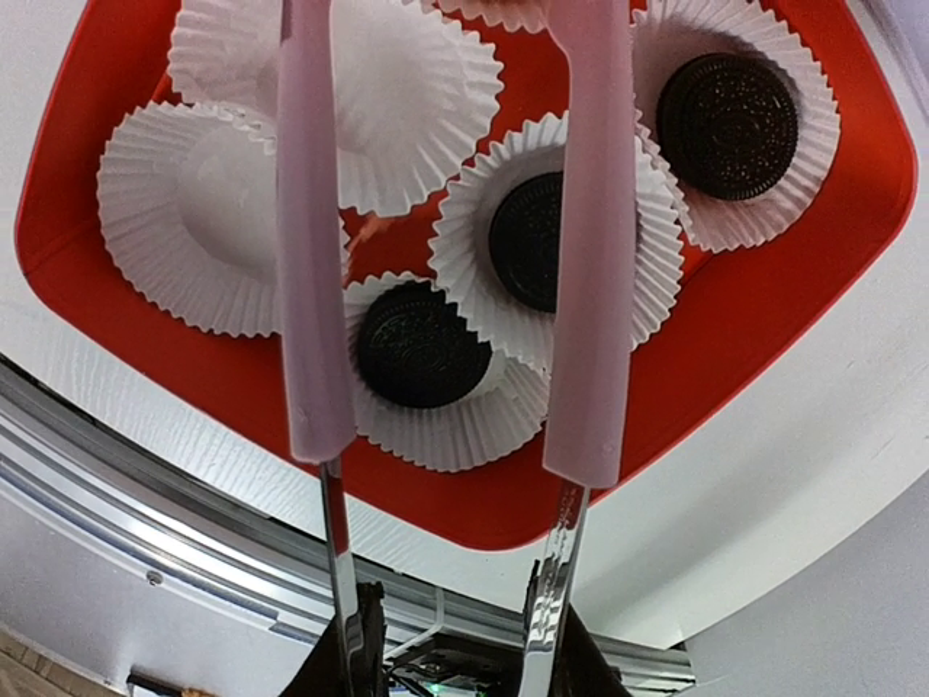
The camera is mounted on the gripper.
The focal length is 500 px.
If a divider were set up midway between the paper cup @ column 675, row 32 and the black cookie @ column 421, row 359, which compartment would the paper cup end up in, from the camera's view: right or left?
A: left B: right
B: right
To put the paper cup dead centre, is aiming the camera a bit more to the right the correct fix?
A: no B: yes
B: yes
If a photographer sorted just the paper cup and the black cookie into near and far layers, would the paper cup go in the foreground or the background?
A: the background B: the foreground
B: the foreground
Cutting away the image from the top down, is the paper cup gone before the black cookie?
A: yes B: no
A: yes
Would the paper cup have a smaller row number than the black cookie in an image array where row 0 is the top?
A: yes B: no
A: yes
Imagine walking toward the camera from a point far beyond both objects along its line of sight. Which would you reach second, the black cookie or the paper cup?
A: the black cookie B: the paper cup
B: the paper cup
